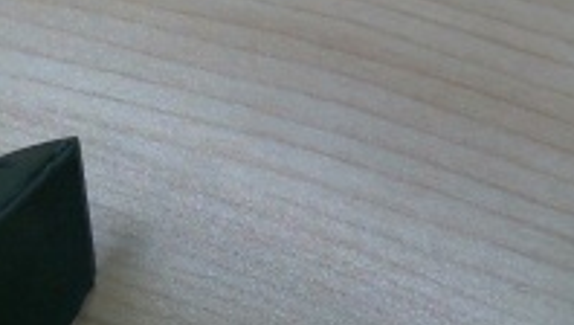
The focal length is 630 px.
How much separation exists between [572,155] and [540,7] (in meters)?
0.03

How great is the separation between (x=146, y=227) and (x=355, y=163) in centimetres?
3.6

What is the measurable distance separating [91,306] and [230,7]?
0.06m

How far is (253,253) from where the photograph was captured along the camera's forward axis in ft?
0.33

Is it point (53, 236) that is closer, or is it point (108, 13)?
point (53, 236)

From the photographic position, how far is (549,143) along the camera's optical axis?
0.10 m

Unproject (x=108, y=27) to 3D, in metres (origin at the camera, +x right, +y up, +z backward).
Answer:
(-0.034, 0.026, -0.120)

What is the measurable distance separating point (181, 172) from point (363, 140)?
0.103ft

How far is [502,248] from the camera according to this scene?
99 millimetres

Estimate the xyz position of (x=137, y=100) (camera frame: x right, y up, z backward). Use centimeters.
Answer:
(-2.6, 1.1, -11.4)

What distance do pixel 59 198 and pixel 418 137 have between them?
5.8cm

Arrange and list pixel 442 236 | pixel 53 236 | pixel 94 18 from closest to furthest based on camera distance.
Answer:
pixel 53 236 < pixel 442 236 < pixel 94 18

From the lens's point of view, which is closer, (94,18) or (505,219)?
(505,219)

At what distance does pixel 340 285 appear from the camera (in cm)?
9.9

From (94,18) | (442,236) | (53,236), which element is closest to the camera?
(53,236)

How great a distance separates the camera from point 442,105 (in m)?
0.11

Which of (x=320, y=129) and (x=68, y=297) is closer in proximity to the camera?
(x=68, y=297)

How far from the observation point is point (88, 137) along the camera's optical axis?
11.2cm

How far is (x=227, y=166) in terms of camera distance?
0.353ft

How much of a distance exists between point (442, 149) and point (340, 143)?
1.7 centimetres

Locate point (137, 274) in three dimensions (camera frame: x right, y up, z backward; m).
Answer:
(-0.023, -0.017, -0.102)

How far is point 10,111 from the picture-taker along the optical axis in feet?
0.38

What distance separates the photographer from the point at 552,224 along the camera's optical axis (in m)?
0.10
